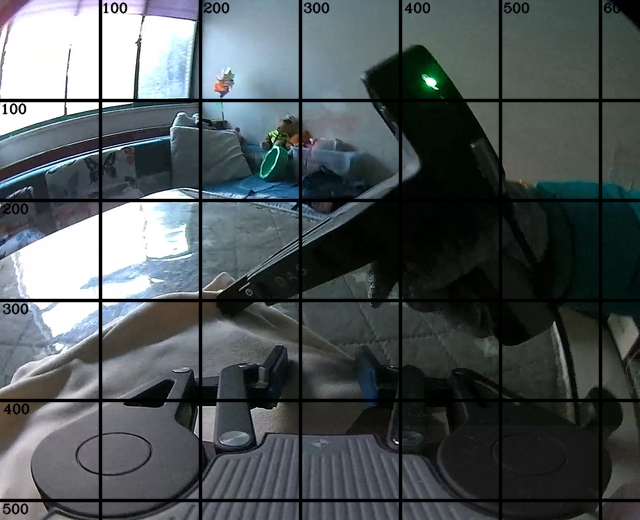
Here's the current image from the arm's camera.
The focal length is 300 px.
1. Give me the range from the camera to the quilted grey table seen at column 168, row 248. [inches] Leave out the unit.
12.8
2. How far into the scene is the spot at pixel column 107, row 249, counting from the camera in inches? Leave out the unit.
12.3
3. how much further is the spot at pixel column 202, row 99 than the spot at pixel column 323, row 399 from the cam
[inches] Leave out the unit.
90.4
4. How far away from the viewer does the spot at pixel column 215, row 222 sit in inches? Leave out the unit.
15.8
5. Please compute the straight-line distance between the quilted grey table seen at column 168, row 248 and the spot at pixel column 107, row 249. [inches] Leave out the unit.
3.7
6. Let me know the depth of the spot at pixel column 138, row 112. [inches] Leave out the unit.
77.6
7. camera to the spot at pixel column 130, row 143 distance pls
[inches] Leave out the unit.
62.9
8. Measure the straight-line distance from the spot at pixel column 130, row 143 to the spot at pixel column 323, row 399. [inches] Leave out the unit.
87.2
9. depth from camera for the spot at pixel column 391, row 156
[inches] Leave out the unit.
71.8
